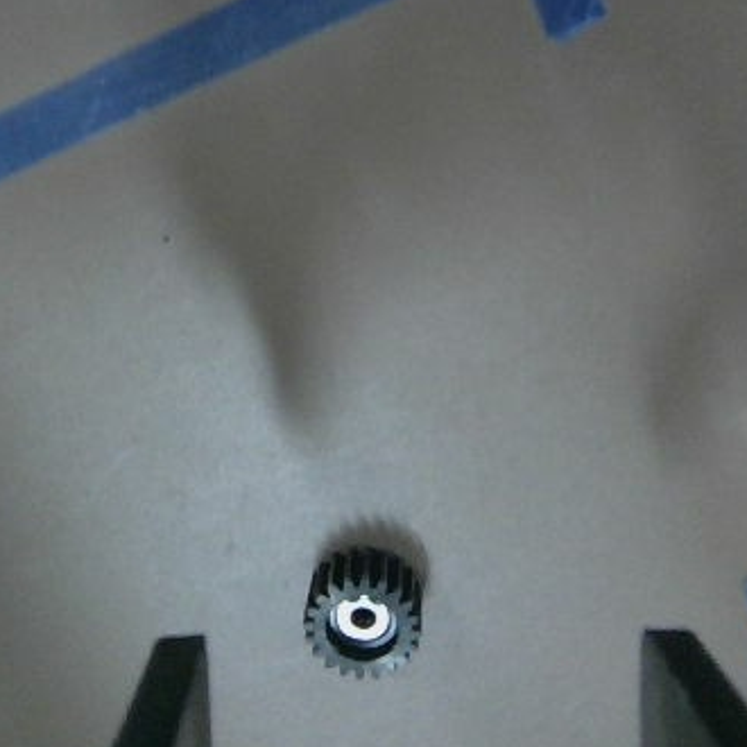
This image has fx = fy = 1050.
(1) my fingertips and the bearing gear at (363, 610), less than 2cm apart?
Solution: no
